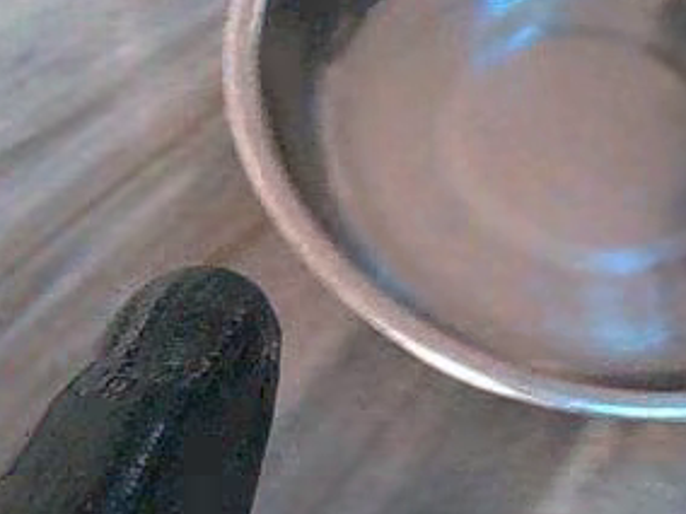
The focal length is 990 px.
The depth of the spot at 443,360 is 7.1 inches.
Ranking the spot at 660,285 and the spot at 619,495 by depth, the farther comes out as the spot at 660,285.
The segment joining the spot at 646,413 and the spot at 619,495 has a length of 0.7 inches.
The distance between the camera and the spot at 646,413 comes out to 6.7 inches.
